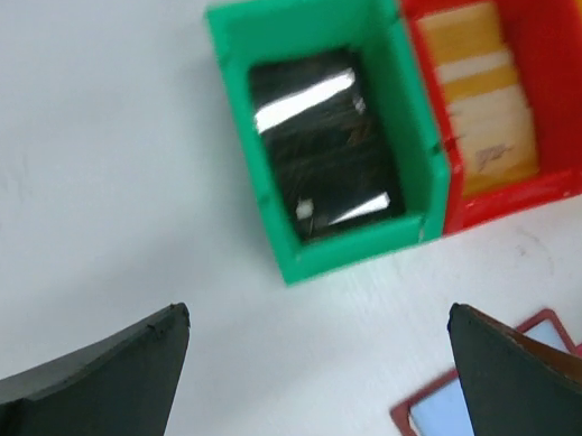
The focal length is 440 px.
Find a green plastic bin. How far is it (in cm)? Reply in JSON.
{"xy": [305, 21], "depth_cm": 30.5}
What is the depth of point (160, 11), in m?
0.340
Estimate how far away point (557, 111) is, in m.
0.325
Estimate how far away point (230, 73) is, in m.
0.267
